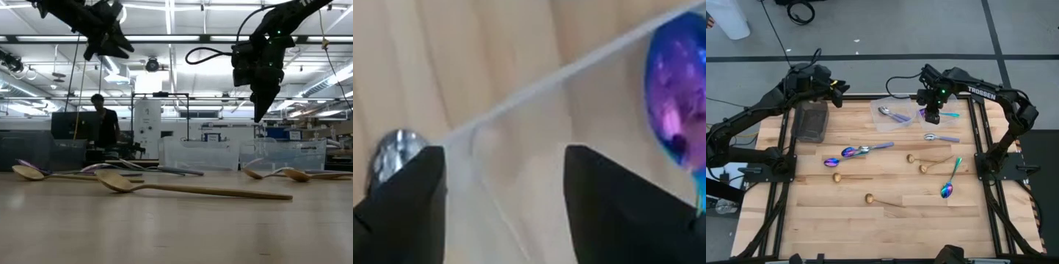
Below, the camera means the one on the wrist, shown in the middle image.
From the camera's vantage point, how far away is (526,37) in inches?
8.98

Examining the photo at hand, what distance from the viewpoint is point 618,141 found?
0.24 meters

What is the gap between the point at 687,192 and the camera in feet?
0.80

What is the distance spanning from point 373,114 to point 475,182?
0.06 metres

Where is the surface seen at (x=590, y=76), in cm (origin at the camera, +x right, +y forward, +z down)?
(2.5, 23.3, -2.4)

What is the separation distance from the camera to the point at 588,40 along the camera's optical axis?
229 millimetres

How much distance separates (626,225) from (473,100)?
0.16m

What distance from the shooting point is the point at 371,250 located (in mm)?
63

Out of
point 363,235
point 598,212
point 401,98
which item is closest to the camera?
point 363,235

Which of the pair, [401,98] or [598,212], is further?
[401,98]

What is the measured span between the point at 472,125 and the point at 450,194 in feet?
0.11

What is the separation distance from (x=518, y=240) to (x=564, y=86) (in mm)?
73

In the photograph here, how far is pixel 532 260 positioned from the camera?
248 mm

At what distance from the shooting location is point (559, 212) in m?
0.24

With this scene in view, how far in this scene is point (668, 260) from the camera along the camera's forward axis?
7.0cm

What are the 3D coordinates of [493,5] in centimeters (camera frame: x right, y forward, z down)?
(-1.6, 22.5, -5.5)

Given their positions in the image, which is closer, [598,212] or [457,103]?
[598,212]

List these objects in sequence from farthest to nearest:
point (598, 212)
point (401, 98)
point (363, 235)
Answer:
point (401, 98), point (598, 212), point (363, 235)

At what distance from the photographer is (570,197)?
0.11 m

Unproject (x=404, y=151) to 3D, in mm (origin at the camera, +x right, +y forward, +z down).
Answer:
(-57, 236, 9)

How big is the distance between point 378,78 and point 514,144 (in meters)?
0.07
